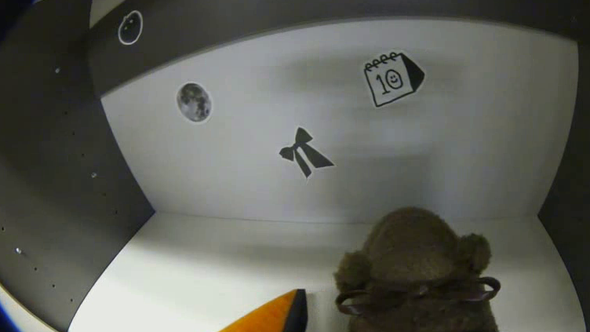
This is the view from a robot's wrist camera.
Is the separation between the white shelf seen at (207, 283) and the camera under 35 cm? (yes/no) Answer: yes
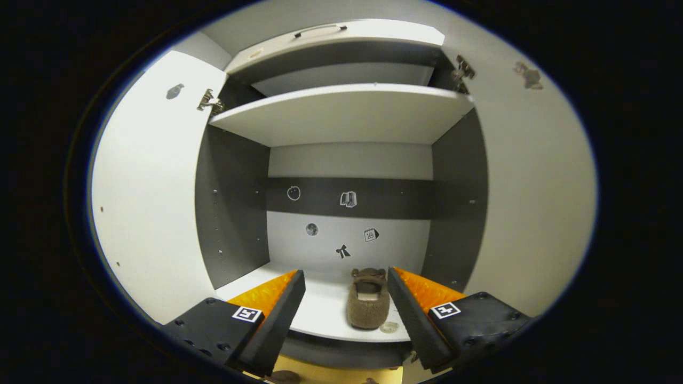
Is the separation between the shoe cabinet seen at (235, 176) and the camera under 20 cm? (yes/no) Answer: no
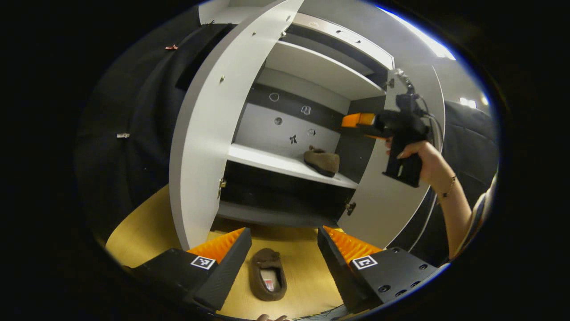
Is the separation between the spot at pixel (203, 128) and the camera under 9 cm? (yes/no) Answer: no
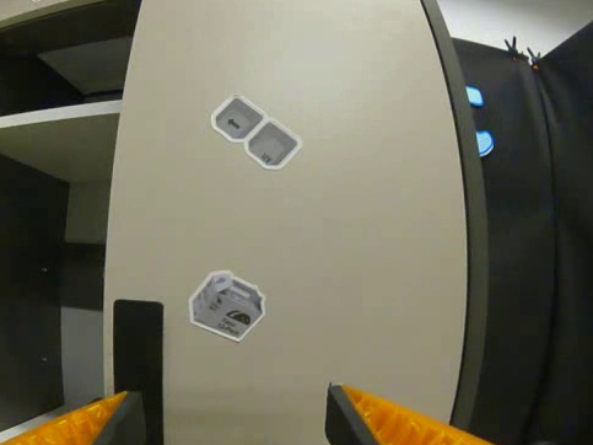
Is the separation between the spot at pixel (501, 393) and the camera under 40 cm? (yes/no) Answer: no
